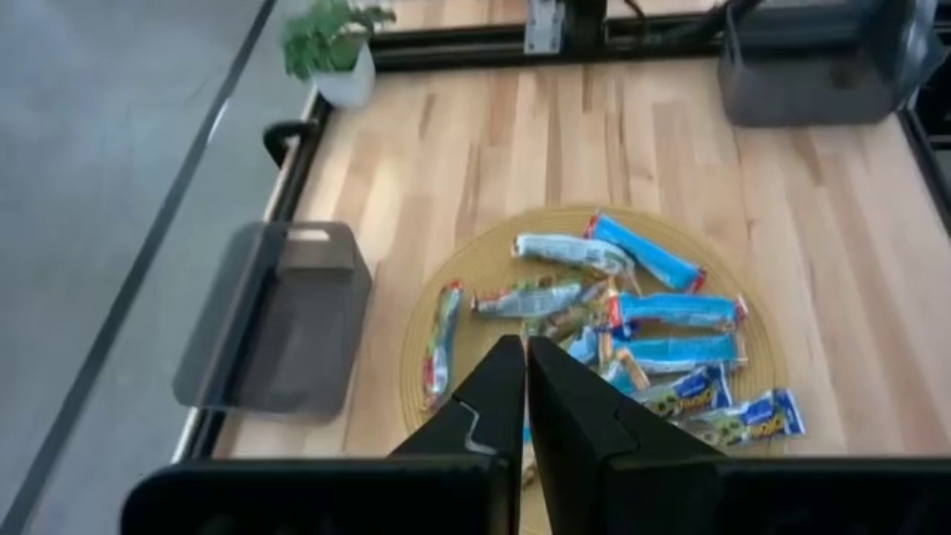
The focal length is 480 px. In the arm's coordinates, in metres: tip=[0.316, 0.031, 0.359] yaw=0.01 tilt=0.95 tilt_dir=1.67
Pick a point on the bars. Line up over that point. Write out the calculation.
Bars: pixel (624, 321)
Where the gripper would land: (551, 529)
Gap right in the image: about 0.082 m
Gap up in the image: about 0.166 m
Image right, in the arm's axes = (cos(yaw), sin(yaw)) = (cos(0.01), sin(0.01)) = (1.000, 0.010)
Image up, in the arm's axes = (-sin(yaw), cos(yaw)) = (-0.010, 1.000)
Move = gap right * image right + gap up * image up = 0.082 * (1.000, 0.010) + 0.166 * (-0.010, 1.000) = (0.080, 0.167) m
New position = tip + move = (0.316, 0.031) + (0.080, 0.167) = (0.396, 0.198) m
Distance to move = sqrt(0.080^2 + 0.167^2) = 0.185 m
Lined up before moving (within 0.02 m)? 0.185 >= 0.02, so no
